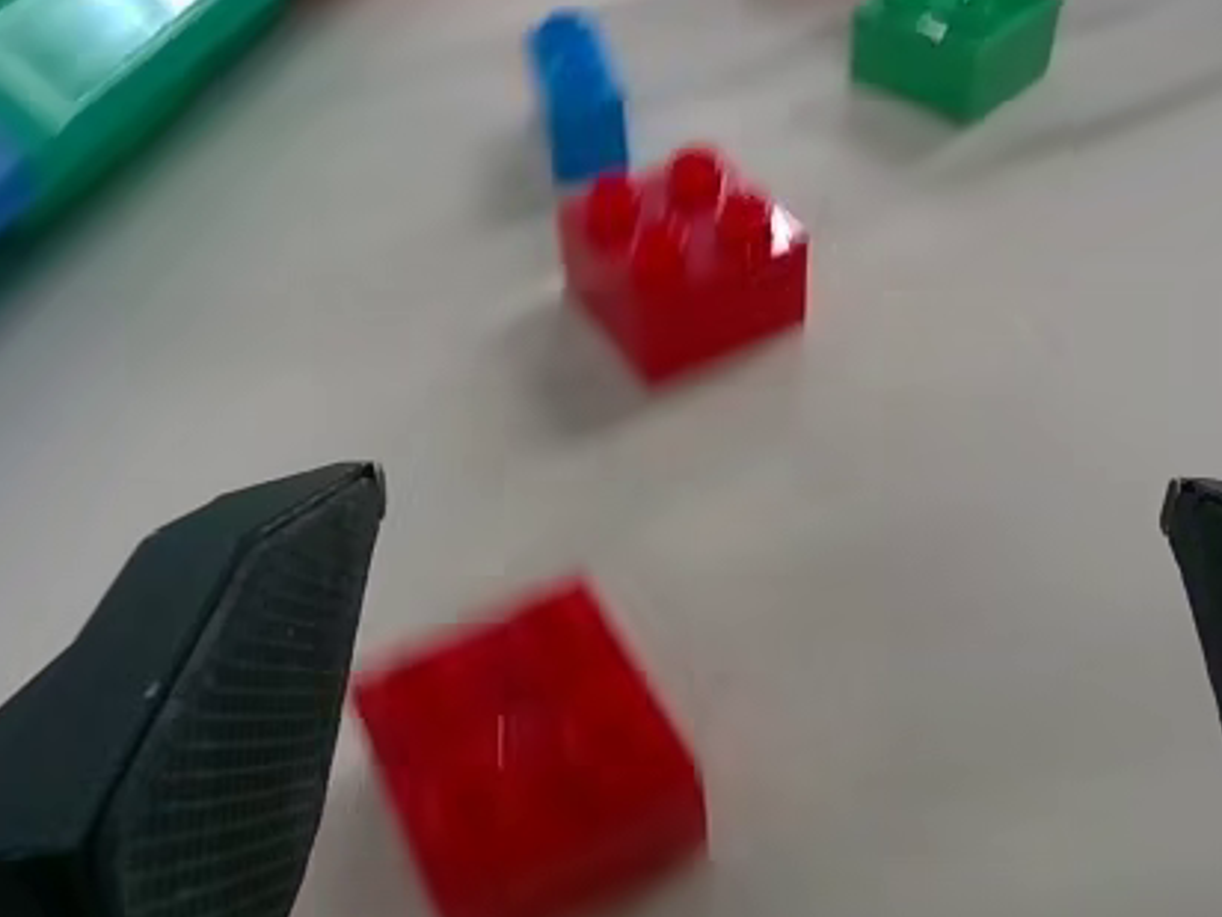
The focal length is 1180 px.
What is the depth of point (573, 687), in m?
0.14
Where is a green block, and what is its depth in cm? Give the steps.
Position in the image: (953, 34)
Edges: (866, 2), (1049, 63)
Size in the image = √((1049 − 866)² + (63 − 2)²) = 193 px
True size ≈ 4.2 cm
Depth = focal length × true size / size in the image = 1180 × 4.2 / 193 = 25.7 cm
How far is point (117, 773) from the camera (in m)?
0.06
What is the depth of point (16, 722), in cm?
6.2
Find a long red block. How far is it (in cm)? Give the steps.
Position in the image: (538, 773)
Edges: (464, 629), (598, 904)
Size in the image = √((598 − 464)² + (904 − 629)²) = 306 px
True size ≈ 3.5 cm
Depth = focal length × true size / size in the image = 1180 × 3.5 / 306 = 13.5 cm
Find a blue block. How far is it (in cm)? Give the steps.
Position in the image: (579, 90)
Edges: (542, 101), (618, 86)
Size in the image = √((618 − 542)² + (101 − 86)²) = 77 px
True size ≈ 1.5 cm
Depth = focal length × true size / size in the image = 1180 × 1.5 / 77 = 23.0 cm
